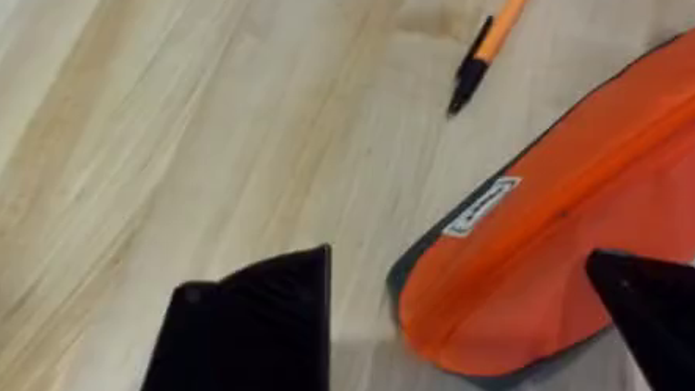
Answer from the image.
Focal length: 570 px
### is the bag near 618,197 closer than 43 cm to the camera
Yes

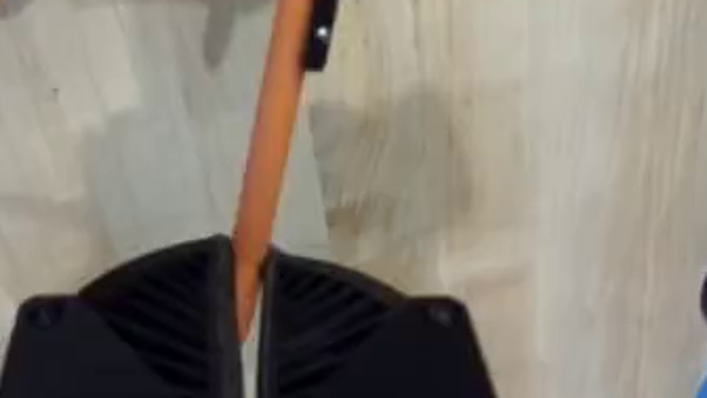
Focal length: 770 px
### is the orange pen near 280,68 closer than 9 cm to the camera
No

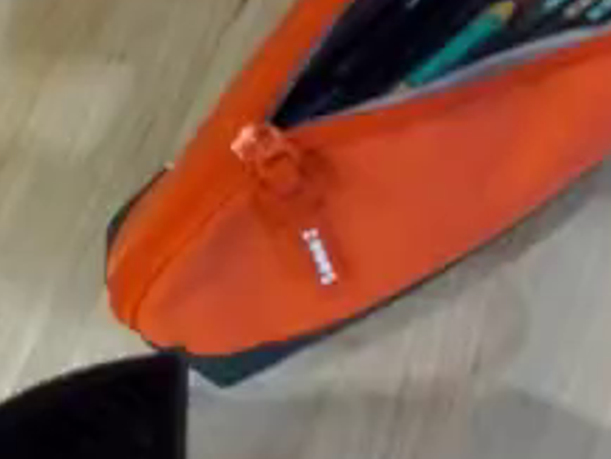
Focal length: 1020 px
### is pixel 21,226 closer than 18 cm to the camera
No

